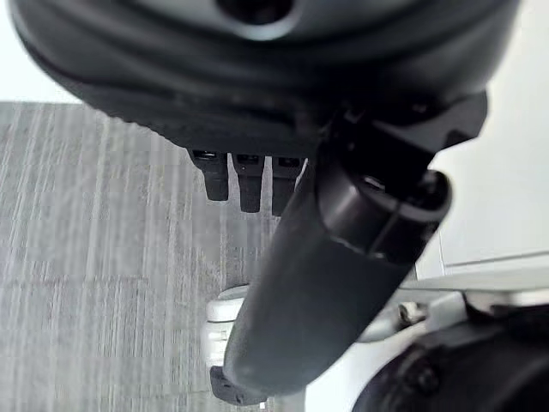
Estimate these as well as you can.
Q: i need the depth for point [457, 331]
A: It's 7.0 centimeters away.
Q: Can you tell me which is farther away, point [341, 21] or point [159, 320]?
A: Point [159, 320] is the more distant one.
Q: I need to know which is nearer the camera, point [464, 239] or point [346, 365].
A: Point [346, 365] is closest.
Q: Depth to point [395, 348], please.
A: About 8.0 centimeters from the camera.
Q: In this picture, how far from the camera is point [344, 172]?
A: Close to 5.1 centimeters.
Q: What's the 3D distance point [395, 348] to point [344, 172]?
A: It's about 6.1 centimeters.
